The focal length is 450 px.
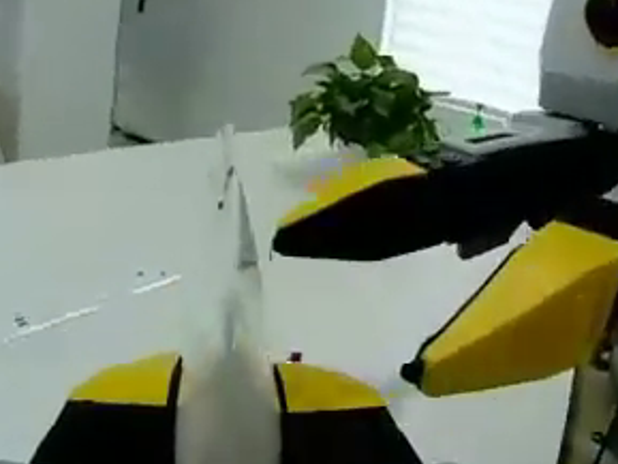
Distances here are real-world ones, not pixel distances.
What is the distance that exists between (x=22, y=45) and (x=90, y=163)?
165.0 centimetres

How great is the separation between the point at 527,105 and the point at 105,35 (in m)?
2.448

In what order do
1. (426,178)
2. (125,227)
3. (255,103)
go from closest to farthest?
(426,178) → (125,227) → (255,103)

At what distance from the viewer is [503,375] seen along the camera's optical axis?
3.13 inches

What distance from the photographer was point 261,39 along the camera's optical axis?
8.838 feet

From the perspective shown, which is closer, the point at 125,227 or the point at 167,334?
the point at 167,334

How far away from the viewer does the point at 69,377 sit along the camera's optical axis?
41.0cm

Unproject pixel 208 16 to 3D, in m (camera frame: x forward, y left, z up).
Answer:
(2.843, 0.674, 1.504)

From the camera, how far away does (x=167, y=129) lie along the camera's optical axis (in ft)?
10.818

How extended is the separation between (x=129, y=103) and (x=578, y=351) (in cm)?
387.5

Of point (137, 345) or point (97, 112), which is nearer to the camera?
point (137, 345)

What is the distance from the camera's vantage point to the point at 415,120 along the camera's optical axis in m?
1.029

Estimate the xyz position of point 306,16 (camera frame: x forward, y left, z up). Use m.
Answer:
(2.501, -0.021, 1.284)

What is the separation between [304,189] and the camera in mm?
1077

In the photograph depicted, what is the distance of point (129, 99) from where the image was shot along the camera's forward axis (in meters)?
3.449

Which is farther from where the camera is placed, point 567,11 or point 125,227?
point 125,227

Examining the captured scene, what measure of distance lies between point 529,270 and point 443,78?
7.792 ft

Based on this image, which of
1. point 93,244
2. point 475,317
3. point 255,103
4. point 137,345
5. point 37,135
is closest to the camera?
point 475,317

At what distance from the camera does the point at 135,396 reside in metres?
0.086

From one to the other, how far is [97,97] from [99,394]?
9.322 ft

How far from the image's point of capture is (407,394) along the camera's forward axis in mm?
498

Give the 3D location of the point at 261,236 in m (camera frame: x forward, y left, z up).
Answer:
(0.810, 0.084, -0.008)
